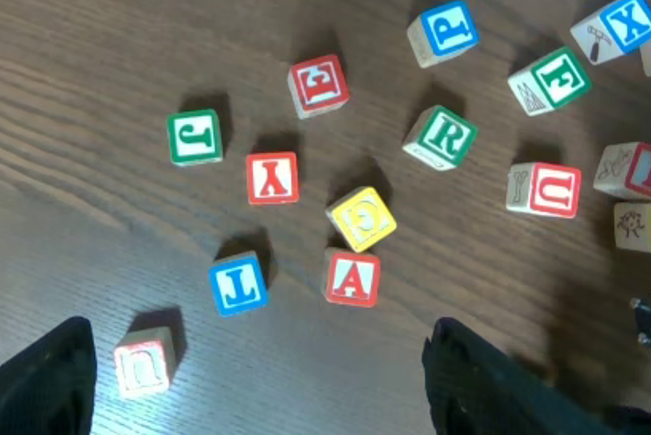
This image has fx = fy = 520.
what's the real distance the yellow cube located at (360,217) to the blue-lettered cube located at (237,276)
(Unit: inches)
approximately 3.2in
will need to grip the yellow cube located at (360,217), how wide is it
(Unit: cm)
approximately 3.2cm
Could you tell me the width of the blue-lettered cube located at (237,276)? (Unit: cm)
approximately 3.1cm
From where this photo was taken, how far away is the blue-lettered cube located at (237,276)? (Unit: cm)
approximately 30.9cm
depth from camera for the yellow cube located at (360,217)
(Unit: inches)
approximately 12.3in
